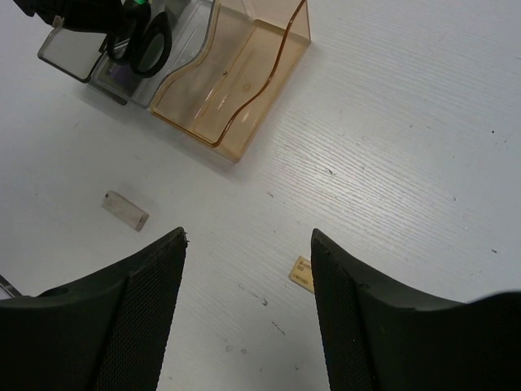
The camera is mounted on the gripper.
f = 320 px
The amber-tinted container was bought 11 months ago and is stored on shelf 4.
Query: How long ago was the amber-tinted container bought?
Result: 11 months ago
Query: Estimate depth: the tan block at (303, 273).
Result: About 294 mm.
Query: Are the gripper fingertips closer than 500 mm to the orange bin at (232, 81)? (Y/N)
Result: Y
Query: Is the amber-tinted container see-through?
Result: Yes, it's translucent.
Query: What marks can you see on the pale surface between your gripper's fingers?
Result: Small dark specks and scuffs
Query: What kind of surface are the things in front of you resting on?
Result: They are on a flat, pale grey-white surface that looks like a tabletop.
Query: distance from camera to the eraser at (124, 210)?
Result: The camera is 343 mm from the eraser at (124, 210).
